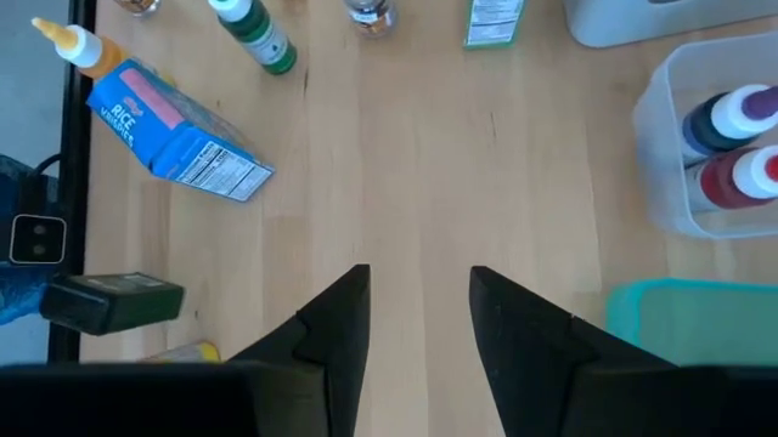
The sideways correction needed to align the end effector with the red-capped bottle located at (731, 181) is nineteen centimetres right.
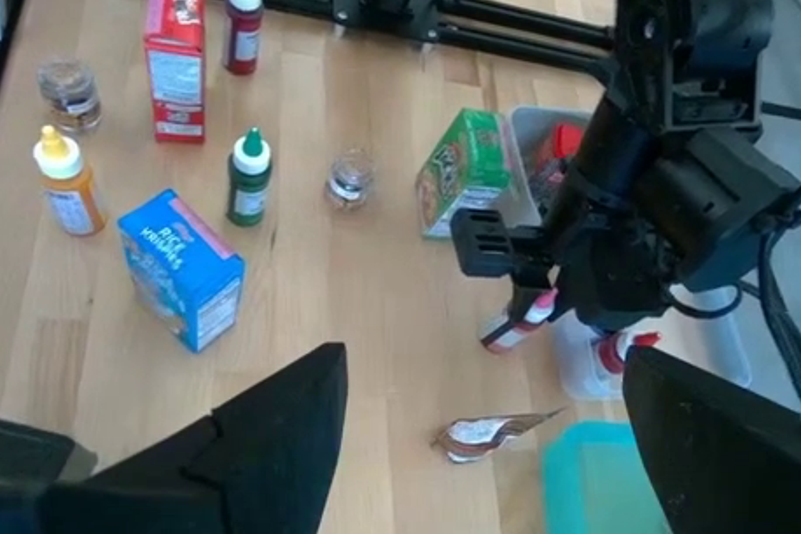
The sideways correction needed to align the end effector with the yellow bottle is twenty-seven centimetres left.
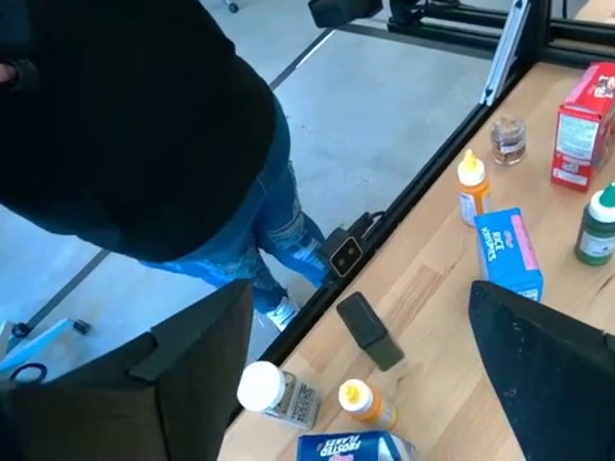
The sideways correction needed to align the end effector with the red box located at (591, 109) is twenty-five centimetres right.
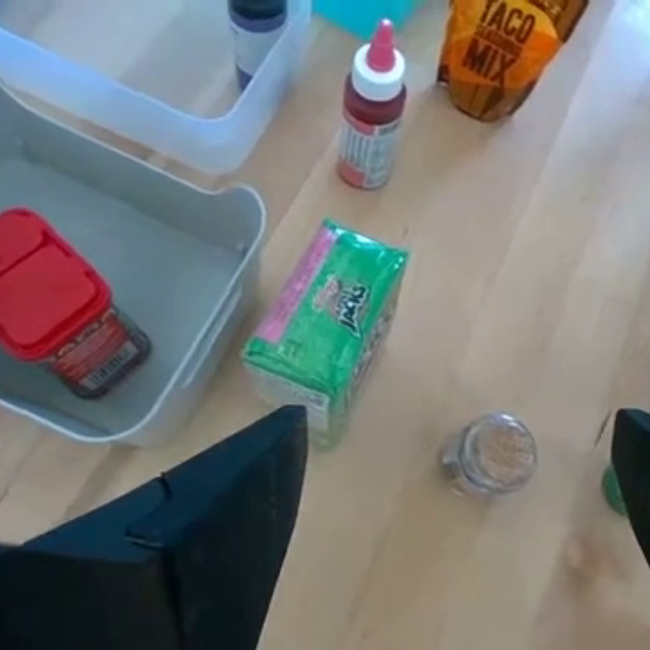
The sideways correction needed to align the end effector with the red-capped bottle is three centimetres left.
